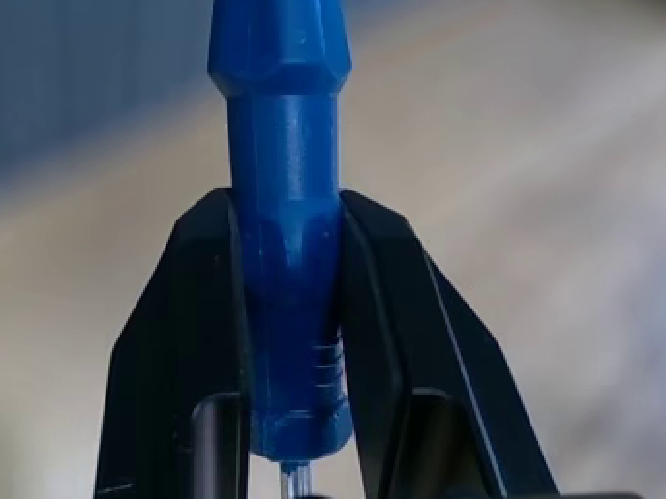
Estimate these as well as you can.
In terms of distance to the camera, between pixel (457, 405) and the small blue-handled screwdriver @ (279, 117) the larger belongs to the small blue-handled screwdriver @ (279, 117).
Pixel (415, 405) appears at a camera distance of 8.8 centimetres.
From where the picture was taken, pixel (299, 14) is about 10.7 centimetres away.
